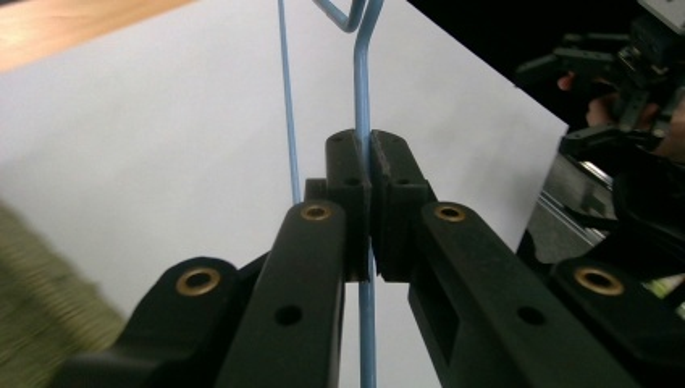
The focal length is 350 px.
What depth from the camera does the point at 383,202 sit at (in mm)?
88

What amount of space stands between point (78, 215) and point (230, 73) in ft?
0.700

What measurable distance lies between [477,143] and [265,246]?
1.076ft

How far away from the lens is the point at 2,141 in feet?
0.940

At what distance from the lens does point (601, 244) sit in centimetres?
55.4

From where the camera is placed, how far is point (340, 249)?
0.069 meters

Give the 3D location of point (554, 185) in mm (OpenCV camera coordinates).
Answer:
(1037, -45, 1704)

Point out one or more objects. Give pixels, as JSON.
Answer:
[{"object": "wire", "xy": [364, 122]}]

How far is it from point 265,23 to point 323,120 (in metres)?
0.165

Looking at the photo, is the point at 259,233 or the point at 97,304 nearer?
the point at 97,304

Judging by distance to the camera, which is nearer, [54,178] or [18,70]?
[54,178]

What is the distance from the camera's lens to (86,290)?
255 mm

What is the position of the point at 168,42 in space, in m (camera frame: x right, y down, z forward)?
(-0.195, -0.170, 0.391)

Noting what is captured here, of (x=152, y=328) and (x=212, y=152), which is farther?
(x=212, y=152)

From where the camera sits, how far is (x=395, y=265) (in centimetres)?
9.2

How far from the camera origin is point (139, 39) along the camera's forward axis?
38.0 centimetres

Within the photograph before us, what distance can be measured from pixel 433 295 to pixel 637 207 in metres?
0.483

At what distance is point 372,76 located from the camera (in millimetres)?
478
